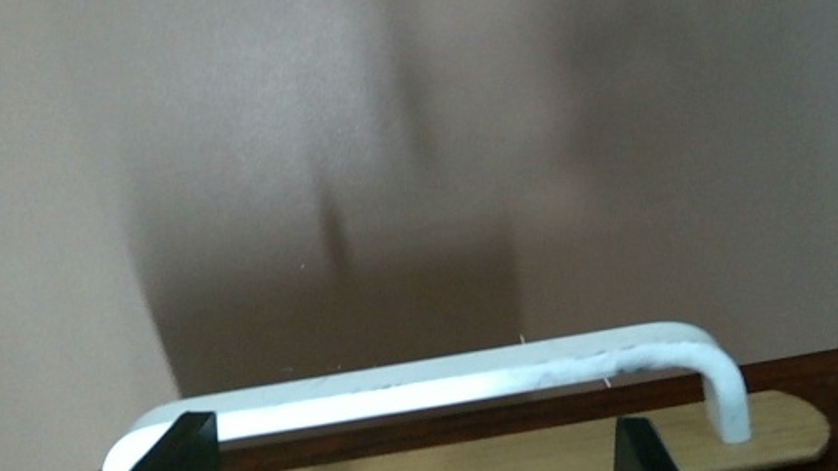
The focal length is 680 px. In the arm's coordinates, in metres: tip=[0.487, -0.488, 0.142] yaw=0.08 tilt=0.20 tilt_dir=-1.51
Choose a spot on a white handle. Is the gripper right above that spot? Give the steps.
White handle: pixel (438, 388)
Where the gripper would land: (422, 395)
Error right in the image: about 0.004 m
Error up in the image: about 0.002 m
Image right, in the arm's axes = (cos(yaw), sin(yaw)) = (cos(0.08), sin(0.08)) = (0.997, 0.080)
Image up, in the arm's axes = (-sin(yaw), cos(yaw)) = (-0.080, 0.997)
Move = error right * image right + error up * image up = 0.004 * (0.997, 0.080) + 0.002 * (-0.080, 0.997) = (0.004, 0.002) m
Target = tip + move = (0.487, -0.488) + (0.004, 0.002) = (0.491, -0.486) m
Distance to move = sqrt(0.004^2 + 0.002^2) = 0.004 m
Lined up (within 0.02 m)? 0.004 < 0.02, so yes
